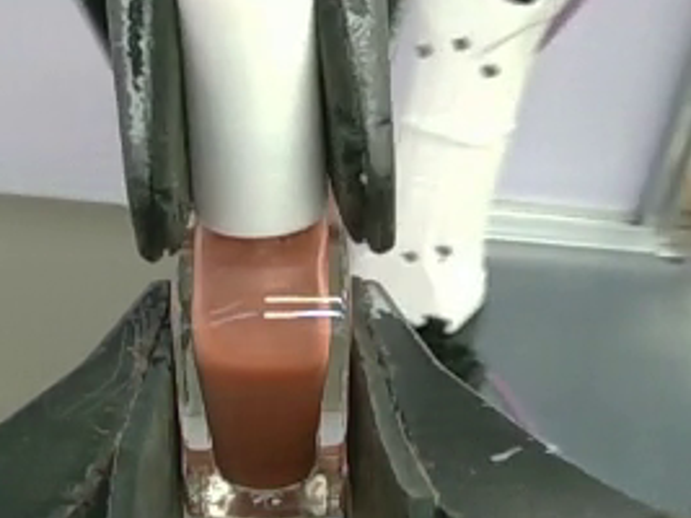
(1) Estimate, in the real 3D scene, the distance from the point at <539, 485> to the point at <531, 211>. Use a full sentence.
Solution: Between the point at <539, 485> and the point at <531, 211>, the distance is 85.6 cm.
(2) Give the 3D distance separating the point at <254, 55> and the point at <648, 322>. Use a full sentence.
Solution: From the point at <254, 55> to the point at <648, 322> it is 77.7 cm.
(3) Hey, which is nearer the camera, the point at <604, 345> or the point at <254, 55>? Use a full sentence.
Solution: Comparing how far the point at <604, 345> and the point at <254, 55> are from the camera, the nearer is the point at <254, 55>.
(4) Compare the depth of the point at <539, 485> and the point at <648, 322>; which is closer to the camera? Use a full sentence.
Solution: Of the point at <539, 485> and the point at <648, 322>, the lower depth value goes to the point at <539, 485>.
(5) Say how far the point at <97, 205> is from the point at <11, 514>. Use a full sentence.
Solution: The point at <97, 205> and the point at <11, 514> are 82.3 cm apart.
(6) depth from camera for the point at <97, 205>
Use a full sentence.
Solution: Measured from the camera, the point at <97, 205> is 86.8 cm away.
(7) For the point at <11, 514> and the point at <531, 211>, whose distance to the camera is larger? Use a full sentence.
Solution: Given the point at <11, 514> and the point at <531, 211>, the farther one from the lens is the point at <531, 211>.
